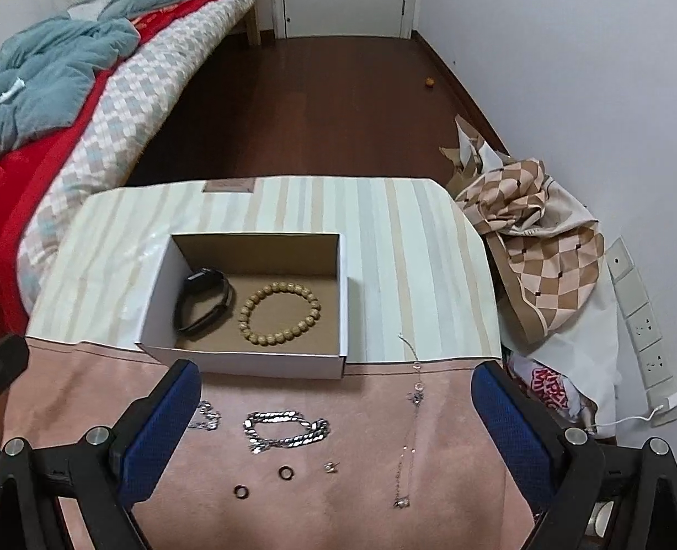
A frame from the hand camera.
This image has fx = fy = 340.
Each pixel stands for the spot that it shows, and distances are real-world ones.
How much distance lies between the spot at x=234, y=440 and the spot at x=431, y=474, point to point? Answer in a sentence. That's roughly 0.182 meters.
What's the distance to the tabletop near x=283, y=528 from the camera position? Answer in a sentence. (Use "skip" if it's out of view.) The camera is 0.234 meters from the tabletop near x=283, y=528.
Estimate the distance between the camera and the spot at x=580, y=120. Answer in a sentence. Its depth is about 0.673 meters.
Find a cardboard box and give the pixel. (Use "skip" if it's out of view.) x=250, y=362
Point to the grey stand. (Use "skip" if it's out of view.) skip
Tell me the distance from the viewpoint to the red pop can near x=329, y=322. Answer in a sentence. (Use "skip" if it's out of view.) skip
